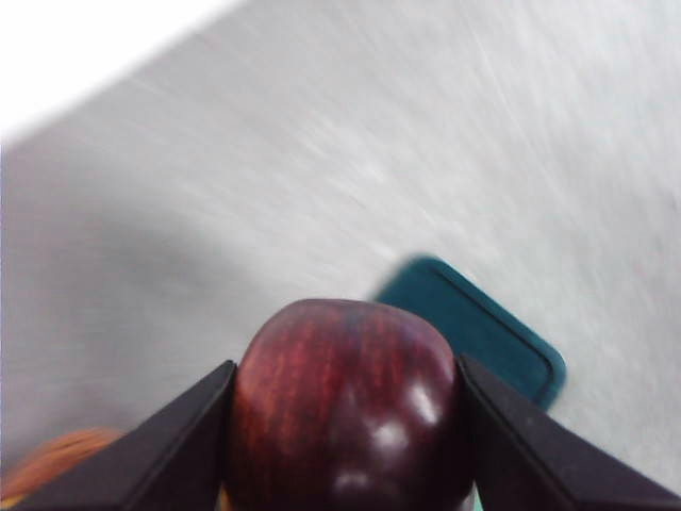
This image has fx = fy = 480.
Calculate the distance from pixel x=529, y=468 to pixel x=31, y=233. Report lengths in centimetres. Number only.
46.4
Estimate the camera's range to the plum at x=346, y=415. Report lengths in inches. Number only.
3.4
